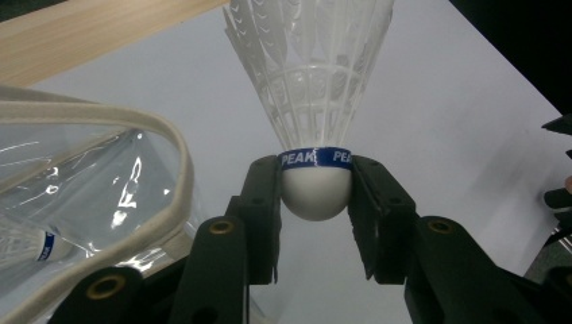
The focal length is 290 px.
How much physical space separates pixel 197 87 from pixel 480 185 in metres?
0.377

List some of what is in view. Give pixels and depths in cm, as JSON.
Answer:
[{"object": "shuttlecock", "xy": [313, 100], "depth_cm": 9.4}]

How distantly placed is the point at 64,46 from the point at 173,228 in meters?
0.344

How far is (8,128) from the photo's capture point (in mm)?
275

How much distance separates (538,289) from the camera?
6.2cm

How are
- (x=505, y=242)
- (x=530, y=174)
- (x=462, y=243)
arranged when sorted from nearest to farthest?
(x=462, y=243) < (x=505, y=242) < (x=530, y=174)

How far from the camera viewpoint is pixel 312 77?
0.092 m

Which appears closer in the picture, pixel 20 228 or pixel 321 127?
pixel 321 127

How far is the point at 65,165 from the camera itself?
0.276 m

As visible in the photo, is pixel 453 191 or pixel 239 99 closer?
pixel 239 99

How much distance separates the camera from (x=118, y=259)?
0.099 meters

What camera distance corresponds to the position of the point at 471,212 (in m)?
0.364

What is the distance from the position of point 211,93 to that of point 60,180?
0.170 meters

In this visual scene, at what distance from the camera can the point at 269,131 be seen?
13.29 inches

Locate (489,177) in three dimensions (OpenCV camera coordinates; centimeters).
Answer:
(27.0, 2.0, 38.7)

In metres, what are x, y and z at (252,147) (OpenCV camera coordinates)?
(-0.037, -0.016, 0.328)

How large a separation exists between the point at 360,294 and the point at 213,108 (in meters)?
0.256

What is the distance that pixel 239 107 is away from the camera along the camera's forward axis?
339 millimetres
